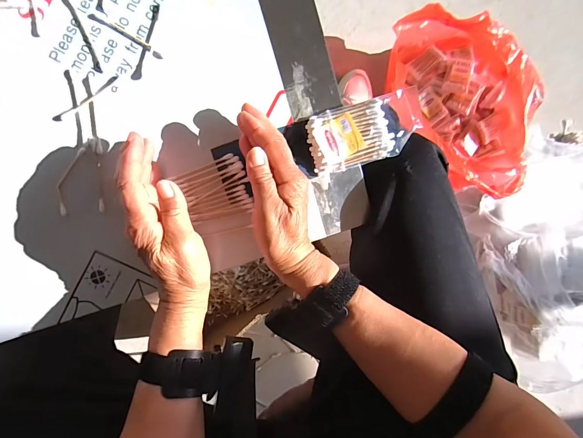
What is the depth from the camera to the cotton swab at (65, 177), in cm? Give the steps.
Opposite edges: (82, 143), (61, 215)
Real size across the line of sight ≈ 7.4 cm
Size in pixels = √((82 − 61)² + (215 − 143)²) = 75 px
Focal length ≈ 320 px
Depth = focal length × real size / size in pixels = 320 × 7.4 / 75 = 31.6 cm
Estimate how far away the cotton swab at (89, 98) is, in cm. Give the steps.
Opposite edges: (54, 121), (118, 77)
Real size across the line of sight ≈ 7.5 cm
Size in pixels = √((118 − 54)² + (121 − 77)²) = 78 px
Depth = focal length × real size / size in pixels = 320 × 7.5 / 78 = 30.8 cm
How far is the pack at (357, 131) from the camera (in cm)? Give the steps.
Opposite edges: (309, 149), (422, 116)
Real size across the line of sight ≈ 12.5 cm
Size in pixels = √((422 − 309)² + (149 − 116)²) = 118 px
Depth = focal length × real size / size in pixels = 320 × 12.5 / 118 = 33.9 cm
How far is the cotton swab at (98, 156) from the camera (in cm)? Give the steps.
Opposite edges: (97, 137), (104, 211)
Real size across the line of sight ≈ 7.3 cm
Size in pixels = √((104 − 97)² + (211 − 137)²) = 74 px
Depth = focal length × real size / size in pixels = 320 × 7.3 / 74 = 31.6 cm
